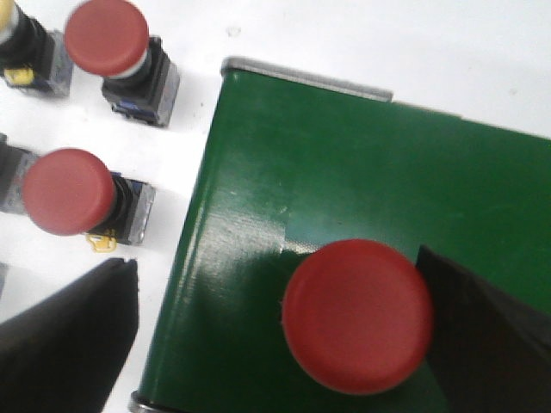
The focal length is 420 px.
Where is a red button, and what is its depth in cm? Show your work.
Pixel: (358, 315)
Endpoints: (357, 239), (357, 394)
Size in the image = 394 − 239 = 155 px
Actual size ≈ 3.5 cm
Depth = focal length × actual size ÷ size in the image = 420 × 3.5 ÷ 155 = 9.5 cm
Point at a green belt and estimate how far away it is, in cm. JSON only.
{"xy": [344, 171], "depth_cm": 18.9}
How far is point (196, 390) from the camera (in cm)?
17.3
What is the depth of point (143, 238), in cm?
25.3
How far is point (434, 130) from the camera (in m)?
0.191
